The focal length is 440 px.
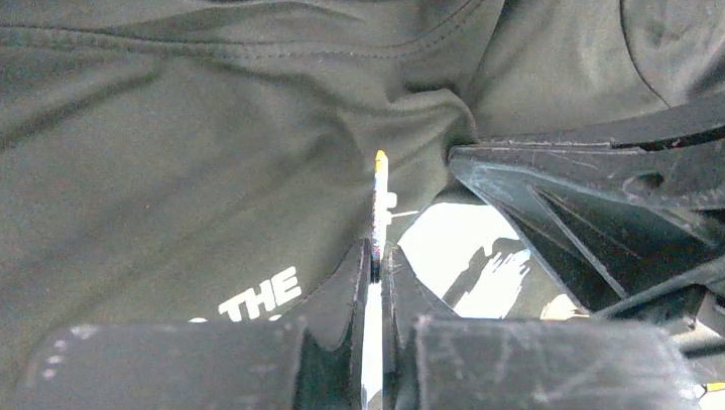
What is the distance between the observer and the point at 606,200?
5.20 inches

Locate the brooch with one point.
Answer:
(381,191)

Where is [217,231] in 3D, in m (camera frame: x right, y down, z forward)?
(-0.052, 0.009, 0.158)

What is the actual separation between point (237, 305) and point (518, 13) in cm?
16.7

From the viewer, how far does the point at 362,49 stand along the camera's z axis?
159 millimetres

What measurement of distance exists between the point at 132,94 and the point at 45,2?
3.0 centimetres

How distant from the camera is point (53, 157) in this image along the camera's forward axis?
0.134 metres

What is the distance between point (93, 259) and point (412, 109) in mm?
125

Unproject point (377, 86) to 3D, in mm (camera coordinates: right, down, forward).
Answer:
(6, -45, 165)

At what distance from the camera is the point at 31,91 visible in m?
0.126

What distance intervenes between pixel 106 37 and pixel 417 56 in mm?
104

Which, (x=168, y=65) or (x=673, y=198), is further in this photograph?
(x=168, y=65)

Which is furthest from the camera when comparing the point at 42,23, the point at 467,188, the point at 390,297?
the point at 467,188

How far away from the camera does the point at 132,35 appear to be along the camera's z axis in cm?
13.1

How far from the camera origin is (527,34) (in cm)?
18.9

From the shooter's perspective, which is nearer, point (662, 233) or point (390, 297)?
point (390, 297)

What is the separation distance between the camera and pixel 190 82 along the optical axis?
0.142 m

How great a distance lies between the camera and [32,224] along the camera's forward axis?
5.36 inches
